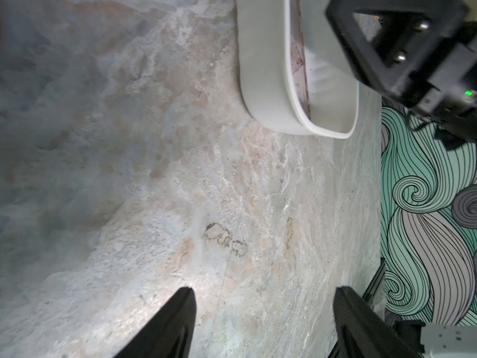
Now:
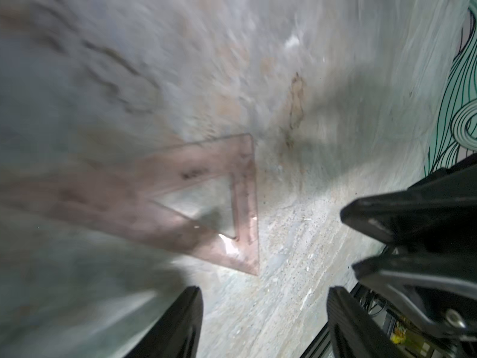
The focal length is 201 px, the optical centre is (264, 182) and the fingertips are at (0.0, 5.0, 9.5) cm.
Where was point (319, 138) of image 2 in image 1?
[302, 239]
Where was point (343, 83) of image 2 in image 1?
[310, 209]
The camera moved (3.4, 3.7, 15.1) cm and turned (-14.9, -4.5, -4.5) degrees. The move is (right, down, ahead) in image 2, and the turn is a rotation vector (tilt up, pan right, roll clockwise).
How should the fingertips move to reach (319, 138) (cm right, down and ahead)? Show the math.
Match in image 1: (302, 239)
Lens distortion: small, but non-square pixels can throw off triangulation
Depth by eye ≈ 15.2 cm
Right of the camera = (x - centre x) · depth / focal length = (319 - 264) · 15.2 / 201 = 4.2 cm
Down from the camera = (y - centre y) · depth / focal length = (138 - 182) · 15.2 / 201 = -3.3 cm
Offset = (right, down, depth) - fingertips = (4.2, -3.3, 15.2) - (0.0, 5.0, 9.5) = (4.2, -8.3, 5.7) cm
Would closing now pinch that exact spot? no
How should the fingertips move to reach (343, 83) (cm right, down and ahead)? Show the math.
Match in image 1: (310, 209)
Lens distortion: small, but non-square pixels can throw off triangulation
Depth by eye ≈ 15.7 cm
Right of the camera ≈ 6.2 cm
Down from the camera ≈ -7.3 cm
Offset = (right, down, depth) - fingertips = (6.2, -7.3, 15.7) - (0.0, 5.0, 9.5) = (6.2, -12.3, 6.2) cm
Would closing now pinch that exact spot? no
